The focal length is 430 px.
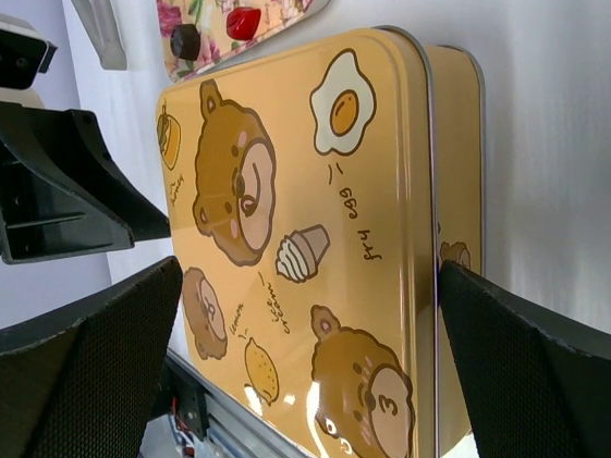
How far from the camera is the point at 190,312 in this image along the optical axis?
10.40 inches

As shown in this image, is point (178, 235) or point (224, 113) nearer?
point (224, 113)

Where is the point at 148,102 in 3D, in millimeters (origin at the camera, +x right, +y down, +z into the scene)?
(-169, -136, 459)

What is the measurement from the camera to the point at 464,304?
12.6cm

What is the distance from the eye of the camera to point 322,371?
0.18 meters

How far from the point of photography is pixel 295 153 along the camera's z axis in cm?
16.5

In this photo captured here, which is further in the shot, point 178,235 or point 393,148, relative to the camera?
point 178,235

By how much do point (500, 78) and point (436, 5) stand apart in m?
0.04

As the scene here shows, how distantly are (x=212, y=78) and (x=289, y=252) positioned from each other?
0.295ft

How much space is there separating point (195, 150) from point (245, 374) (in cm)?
12.1

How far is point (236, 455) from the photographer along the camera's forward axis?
435mm

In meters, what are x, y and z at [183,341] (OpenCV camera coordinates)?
(-0.145, 0.133, 0.513)

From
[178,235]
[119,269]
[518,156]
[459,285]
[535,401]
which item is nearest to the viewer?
[535,401]

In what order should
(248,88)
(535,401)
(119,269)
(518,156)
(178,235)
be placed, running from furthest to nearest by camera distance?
(119,269), (178,235), (248,88), (518,156), (535,401)

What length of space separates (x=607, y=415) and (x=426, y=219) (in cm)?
8.1

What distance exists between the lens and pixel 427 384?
149mm

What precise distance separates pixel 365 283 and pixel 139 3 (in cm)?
41.8

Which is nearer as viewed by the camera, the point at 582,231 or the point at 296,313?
the point at 582,231

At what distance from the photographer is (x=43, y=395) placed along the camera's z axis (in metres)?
0.08

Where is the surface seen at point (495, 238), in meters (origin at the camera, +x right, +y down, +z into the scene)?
(0.077, 0.004, 0.172)

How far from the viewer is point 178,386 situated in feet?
1.74

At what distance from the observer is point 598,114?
0.13 meters

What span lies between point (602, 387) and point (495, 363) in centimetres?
4.0
